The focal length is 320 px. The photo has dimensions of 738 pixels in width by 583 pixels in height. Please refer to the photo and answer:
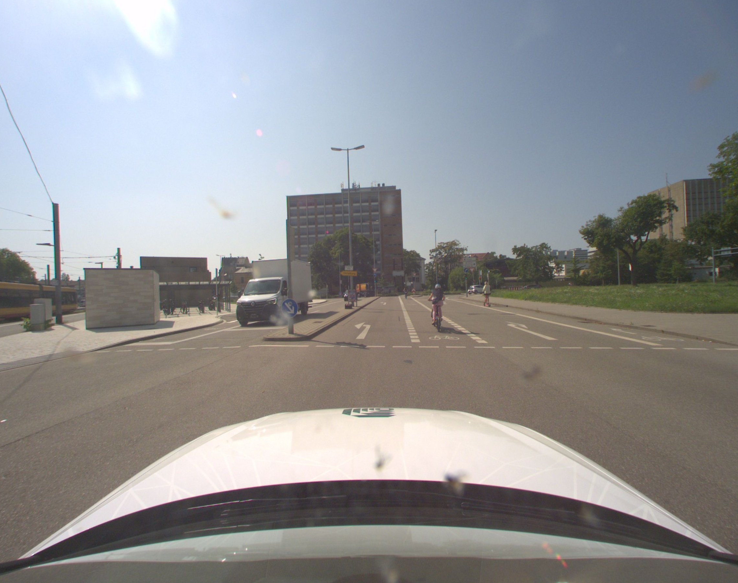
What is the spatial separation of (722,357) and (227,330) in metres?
14.6

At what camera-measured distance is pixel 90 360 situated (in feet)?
25.9

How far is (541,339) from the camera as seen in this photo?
9173 mm

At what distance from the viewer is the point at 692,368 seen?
5861 millimetres

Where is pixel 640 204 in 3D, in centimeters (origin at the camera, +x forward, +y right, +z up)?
(3701, 3143, 991)

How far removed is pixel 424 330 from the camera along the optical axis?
36.7 feet

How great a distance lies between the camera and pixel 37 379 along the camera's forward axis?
6158 millimetres

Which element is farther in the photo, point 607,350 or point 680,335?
point 680,335

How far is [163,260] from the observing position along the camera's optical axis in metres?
48.0

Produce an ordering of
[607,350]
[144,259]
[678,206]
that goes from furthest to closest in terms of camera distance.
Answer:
[144,259] > [678,206] > [607,350]

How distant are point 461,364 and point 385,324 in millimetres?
7061

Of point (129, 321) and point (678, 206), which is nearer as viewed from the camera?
point (129, 321)

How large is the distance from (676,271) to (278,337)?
88468 millimetres

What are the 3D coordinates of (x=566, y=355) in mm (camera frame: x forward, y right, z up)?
(7008, 4314, -1381)

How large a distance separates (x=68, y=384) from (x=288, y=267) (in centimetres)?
1162

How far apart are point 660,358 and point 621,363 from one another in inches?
48.6

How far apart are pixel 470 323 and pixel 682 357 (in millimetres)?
7054

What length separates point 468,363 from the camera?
6.44m

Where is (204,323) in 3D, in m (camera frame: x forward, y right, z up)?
(16.09, -8.47, -1.59)

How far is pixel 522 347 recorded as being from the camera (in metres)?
8.06

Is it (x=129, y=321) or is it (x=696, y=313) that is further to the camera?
(x=129, y=321)

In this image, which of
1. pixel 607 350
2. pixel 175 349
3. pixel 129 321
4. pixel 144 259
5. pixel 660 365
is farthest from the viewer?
pixel 144 259

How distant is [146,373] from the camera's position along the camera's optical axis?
6.05 meters
